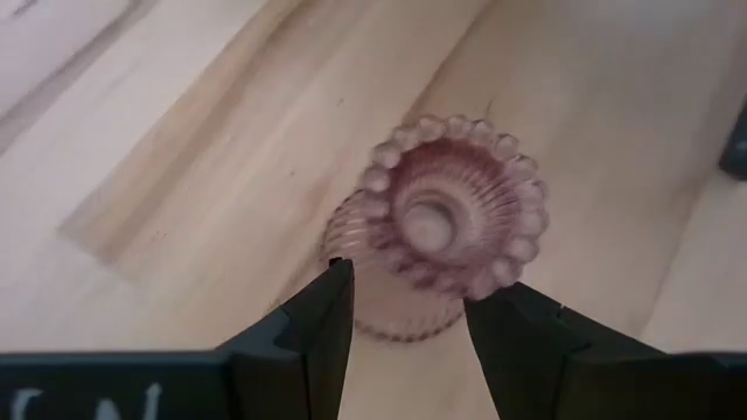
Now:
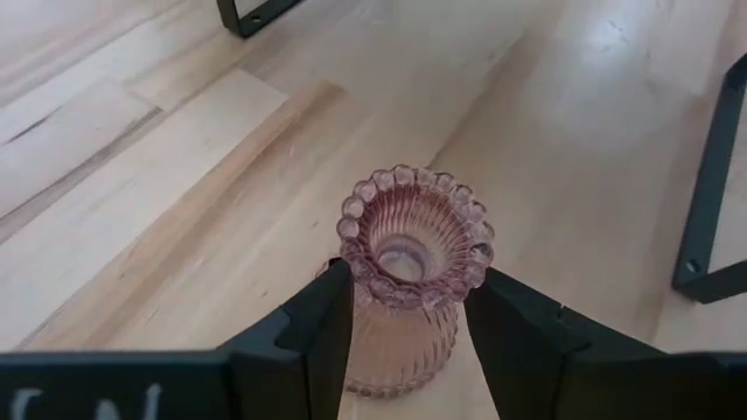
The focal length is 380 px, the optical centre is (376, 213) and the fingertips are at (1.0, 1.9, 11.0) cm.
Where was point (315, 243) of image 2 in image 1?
[334, 132]
